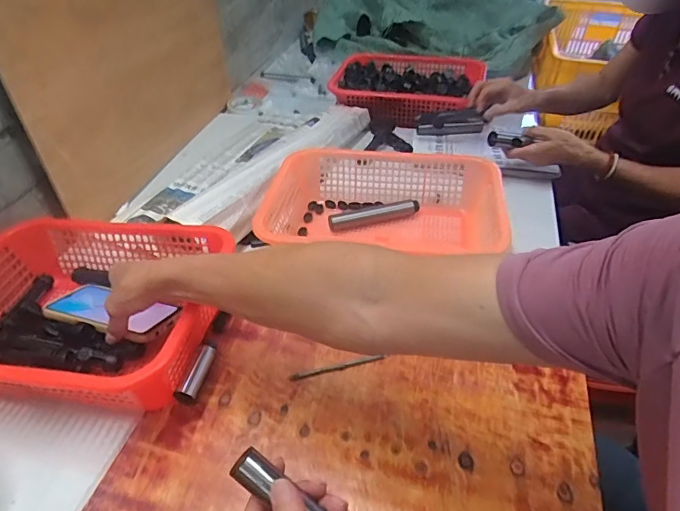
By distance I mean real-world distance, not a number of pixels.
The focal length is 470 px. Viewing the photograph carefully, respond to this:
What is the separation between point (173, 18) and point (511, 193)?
72.5cm

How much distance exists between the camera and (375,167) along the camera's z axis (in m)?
0.78

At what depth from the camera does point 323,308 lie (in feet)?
1.27

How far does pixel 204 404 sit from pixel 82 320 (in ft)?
0.62

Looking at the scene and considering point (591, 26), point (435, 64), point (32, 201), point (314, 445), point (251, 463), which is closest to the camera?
point (251, 463)

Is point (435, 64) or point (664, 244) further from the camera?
point (435, 64)

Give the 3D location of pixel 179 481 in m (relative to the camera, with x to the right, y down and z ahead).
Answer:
(-0.154, 0.217, 0.453)

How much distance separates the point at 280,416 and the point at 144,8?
746 millimetres

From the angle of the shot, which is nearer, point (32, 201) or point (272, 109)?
point (32, 201)

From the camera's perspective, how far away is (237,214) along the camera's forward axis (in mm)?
720

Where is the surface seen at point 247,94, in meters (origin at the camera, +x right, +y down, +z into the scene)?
(-0.233, -0.404, 1.191)

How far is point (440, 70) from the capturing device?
1140mm

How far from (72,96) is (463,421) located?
692mm

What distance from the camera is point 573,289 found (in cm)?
27.7

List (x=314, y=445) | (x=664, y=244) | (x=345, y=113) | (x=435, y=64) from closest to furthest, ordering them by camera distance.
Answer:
(x=664, y=244) < (x=314, y=445) < (x=345, y=113) < (x=435, y=64)

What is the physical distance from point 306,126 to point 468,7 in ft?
2.70

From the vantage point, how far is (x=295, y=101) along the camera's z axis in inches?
45.55

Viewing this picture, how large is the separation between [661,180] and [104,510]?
2.956 ft

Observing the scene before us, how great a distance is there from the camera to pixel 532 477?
17.52 inches

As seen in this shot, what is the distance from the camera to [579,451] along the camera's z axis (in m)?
0.46

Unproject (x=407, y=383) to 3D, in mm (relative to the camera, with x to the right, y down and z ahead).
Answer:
(75, 143, 530)

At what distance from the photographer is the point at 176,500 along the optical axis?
1.447ft

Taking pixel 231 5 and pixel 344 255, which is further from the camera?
pixel 231 5
